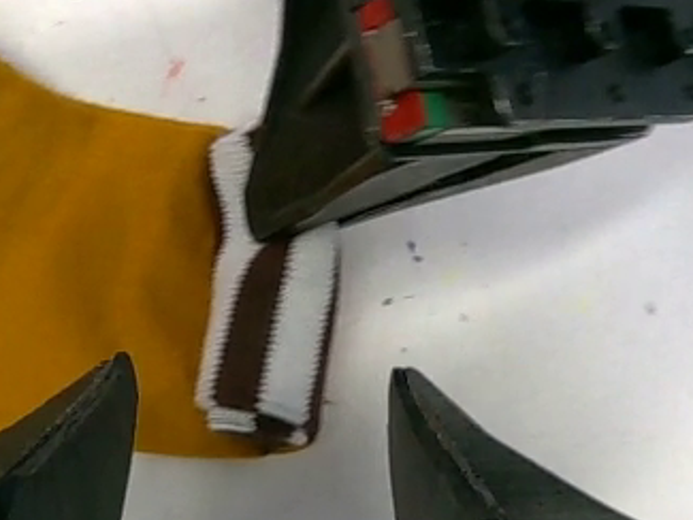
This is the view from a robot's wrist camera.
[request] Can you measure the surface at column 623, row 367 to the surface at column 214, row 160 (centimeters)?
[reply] 12.9
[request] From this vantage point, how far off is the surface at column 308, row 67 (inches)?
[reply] 6.6
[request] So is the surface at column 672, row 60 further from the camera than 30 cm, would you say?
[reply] Nope.
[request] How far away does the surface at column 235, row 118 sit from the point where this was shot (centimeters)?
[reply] 21.9
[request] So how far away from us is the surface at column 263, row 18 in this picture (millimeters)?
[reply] 228
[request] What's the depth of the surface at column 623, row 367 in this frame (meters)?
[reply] 0.241
